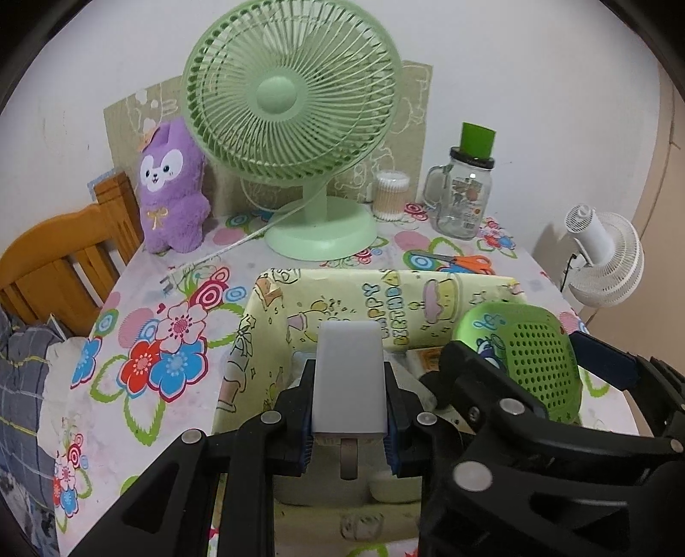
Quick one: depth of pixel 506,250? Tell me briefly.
Maybe 385 millimeters.
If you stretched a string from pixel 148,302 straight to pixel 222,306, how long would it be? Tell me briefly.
123 millimeters
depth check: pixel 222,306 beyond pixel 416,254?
nope
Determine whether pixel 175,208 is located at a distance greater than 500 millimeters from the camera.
nope
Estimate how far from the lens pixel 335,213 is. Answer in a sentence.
It's about 390 millimeters away.
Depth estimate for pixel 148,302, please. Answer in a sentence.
I'd say 283 millimeters.
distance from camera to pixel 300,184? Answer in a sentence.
It's about 268 millimeters away.
